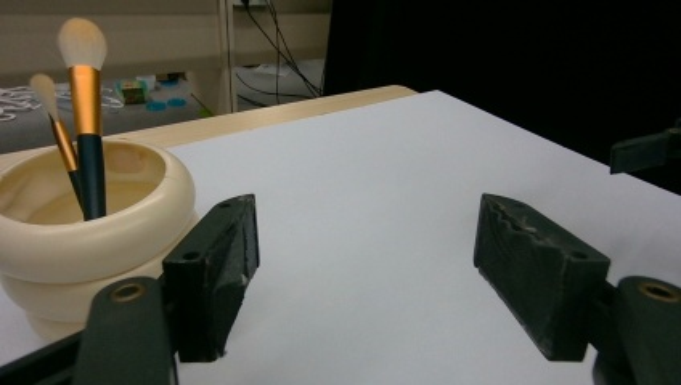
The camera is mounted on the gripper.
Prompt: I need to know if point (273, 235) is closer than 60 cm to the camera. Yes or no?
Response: yes

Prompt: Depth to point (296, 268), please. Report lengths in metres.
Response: 0.280 m

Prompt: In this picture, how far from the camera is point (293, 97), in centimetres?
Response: 217.7 cm

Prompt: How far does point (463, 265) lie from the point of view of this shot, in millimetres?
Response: 309 mm

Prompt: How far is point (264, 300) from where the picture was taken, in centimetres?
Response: 25.3 cm

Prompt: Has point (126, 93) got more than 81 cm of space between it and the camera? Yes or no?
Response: yes

